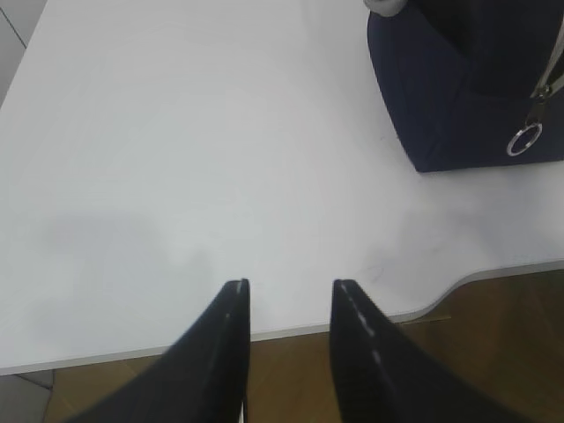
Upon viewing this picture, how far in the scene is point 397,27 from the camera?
14.44 inches

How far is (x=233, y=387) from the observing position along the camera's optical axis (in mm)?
94

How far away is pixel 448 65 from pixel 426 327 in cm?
97.8

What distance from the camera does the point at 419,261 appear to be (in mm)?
331

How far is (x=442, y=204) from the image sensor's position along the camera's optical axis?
359 mm

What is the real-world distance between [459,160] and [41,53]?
50.4cm

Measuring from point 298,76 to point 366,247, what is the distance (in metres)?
0.22

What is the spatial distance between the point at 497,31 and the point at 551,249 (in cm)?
16.8

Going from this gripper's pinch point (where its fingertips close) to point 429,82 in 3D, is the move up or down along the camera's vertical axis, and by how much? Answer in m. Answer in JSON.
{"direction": "up", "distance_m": 0.118}

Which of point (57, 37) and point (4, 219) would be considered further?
point (57, 37)

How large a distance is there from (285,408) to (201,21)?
2.879ft

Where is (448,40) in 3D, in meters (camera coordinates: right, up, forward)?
(0.115, 0.108, 0.301)

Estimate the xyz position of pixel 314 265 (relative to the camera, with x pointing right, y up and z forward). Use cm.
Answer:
(2.5, -5.3, 33.7)

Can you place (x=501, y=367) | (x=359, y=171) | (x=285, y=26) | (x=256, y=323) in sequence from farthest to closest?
(x=501, y=367)
(x=285, y=26)
(x=359, y=171)
(x=256, y=323)

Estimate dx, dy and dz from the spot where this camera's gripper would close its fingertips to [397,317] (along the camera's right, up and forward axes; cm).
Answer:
(8.0, -5.5, 19.1)

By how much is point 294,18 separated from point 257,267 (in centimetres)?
33.6

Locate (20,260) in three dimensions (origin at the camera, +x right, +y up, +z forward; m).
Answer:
(-0.219, -0.053, 0.367)

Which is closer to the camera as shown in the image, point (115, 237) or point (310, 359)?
point (115, 237)

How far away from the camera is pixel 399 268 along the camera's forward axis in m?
0.33

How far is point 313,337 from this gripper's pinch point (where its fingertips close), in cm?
23.5

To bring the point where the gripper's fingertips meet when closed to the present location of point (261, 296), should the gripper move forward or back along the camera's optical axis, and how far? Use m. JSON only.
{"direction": "forward", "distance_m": 0.206}

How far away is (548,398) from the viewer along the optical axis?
101.7cm

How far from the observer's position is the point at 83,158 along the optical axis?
430 mm

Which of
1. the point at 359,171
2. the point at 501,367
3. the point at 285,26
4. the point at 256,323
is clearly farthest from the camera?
the point at 501,367

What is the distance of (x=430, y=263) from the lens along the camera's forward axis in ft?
1.08

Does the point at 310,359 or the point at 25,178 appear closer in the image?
the point at 25,178

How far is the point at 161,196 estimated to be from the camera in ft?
1.29
